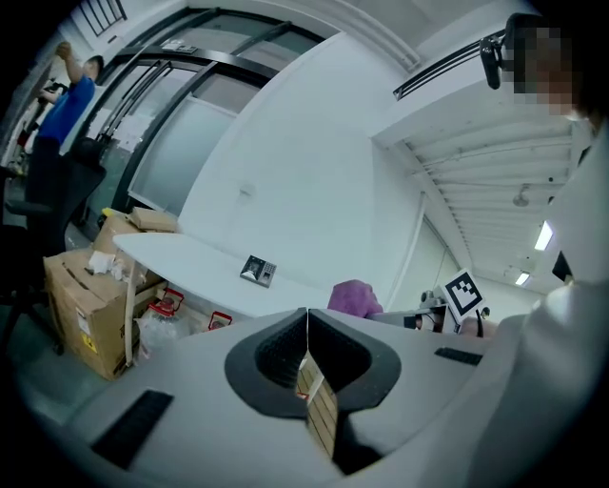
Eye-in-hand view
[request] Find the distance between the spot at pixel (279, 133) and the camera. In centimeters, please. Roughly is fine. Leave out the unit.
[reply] 102
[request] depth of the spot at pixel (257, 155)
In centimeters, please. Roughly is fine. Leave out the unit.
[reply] 99
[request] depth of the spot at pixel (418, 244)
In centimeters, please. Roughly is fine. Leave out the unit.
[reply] 205
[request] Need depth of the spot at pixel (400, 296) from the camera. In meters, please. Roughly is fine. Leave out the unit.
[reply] 2.02
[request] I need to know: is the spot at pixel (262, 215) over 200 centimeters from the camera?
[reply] no
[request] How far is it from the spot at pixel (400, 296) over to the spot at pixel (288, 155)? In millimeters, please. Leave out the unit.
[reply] 2500
